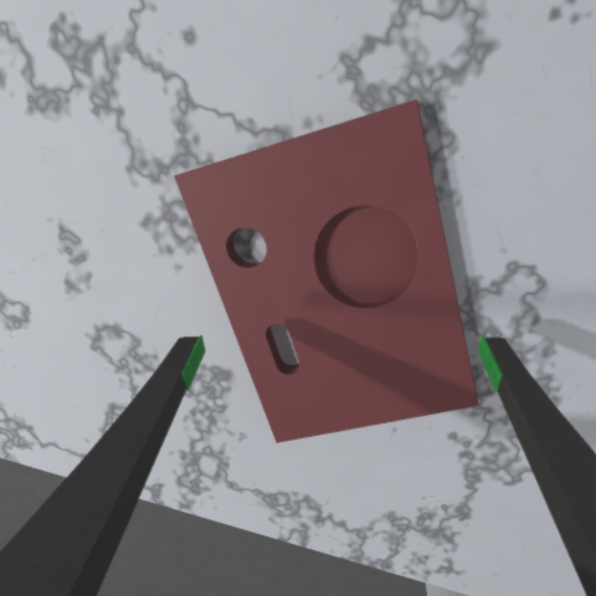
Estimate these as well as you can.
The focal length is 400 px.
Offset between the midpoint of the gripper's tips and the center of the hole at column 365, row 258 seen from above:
2.5cm
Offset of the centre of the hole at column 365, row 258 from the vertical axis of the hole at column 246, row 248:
4.8cm
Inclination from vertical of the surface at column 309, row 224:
90°
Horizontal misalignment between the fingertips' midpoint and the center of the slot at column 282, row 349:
3.3cm
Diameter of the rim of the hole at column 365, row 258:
4.1cm
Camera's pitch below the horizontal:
69°
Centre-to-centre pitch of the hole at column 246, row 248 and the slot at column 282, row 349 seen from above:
4.6cm
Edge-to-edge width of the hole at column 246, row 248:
1.7cm
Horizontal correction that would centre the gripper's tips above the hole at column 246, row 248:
4.9cm
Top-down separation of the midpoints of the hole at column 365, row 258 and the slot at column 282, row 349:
5.4cm
